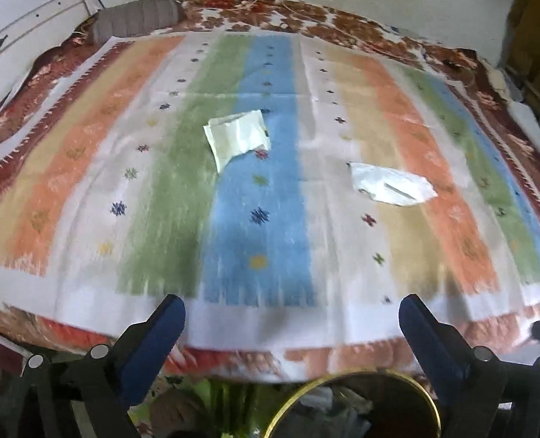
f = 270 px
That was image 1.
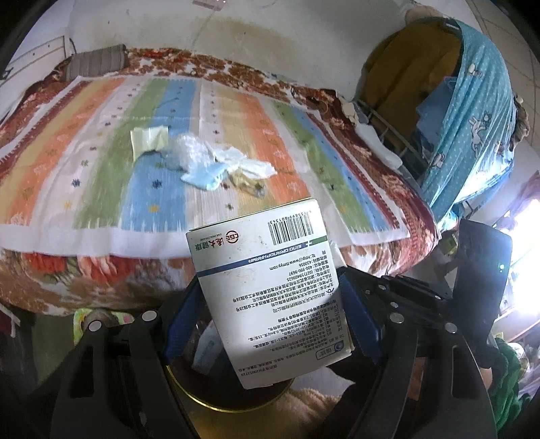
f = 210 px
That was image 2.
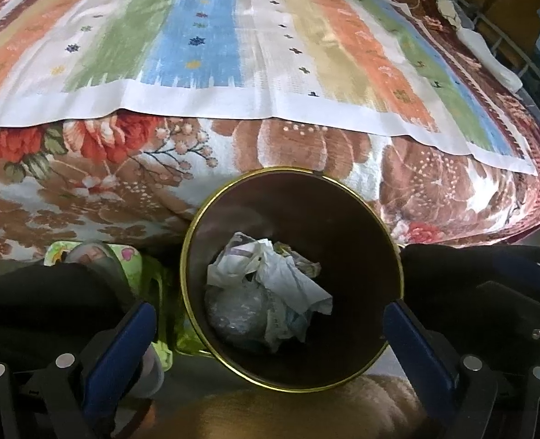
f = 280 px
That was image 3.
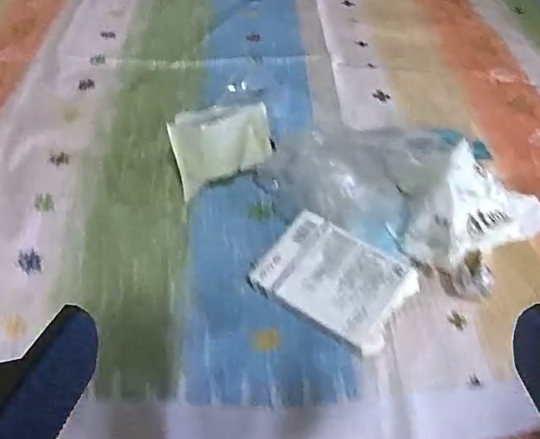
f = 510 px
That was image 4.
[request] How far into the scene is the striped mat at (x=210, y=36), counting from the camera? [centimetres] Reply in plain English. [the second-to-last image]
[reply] About 33.8 centimeters from the camera.
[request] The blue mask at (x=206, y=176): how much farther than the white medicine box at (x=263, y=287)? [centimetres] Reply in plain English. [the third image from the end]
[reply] The blue mask at (x=206, y=176) is 29.3 centimeters farther back.
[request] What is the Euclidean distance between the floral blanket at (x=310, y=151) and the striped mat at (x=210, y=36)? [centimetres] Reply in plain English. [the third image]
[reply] Approximately 22.9 centimeters.
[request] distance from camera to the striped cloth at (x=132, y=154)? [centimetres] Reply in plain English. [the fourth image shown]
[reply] About 46.8 centimeters from the camera.
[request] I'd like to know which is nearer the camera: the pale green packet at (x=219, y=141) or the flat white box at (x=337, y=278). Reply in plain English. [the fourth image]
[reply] It looks like the flat white box is nearer.
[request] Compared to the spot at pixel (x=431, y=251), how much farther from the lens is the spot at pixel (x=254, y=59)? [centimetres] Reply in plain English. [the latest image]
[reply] The gap is 22.5 centimeters.
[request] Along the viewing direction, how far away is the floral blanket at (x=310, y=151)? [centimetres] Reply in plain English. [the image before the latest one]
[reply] 31.2 centimeters or so.
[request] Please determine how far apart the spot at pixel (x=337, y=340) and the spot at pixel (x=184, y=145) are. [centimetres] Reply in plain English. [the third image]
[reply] Close to 31.4 centimeters.
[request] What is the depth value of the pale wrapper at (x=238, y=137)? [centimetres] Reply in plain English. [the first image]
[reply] 33.5 centimeters from the camera.
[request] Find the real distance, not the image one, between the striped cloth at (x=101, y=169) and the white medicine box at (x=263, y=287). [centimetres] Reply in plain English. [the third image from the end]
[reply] I'd say 43.6 centimeters.
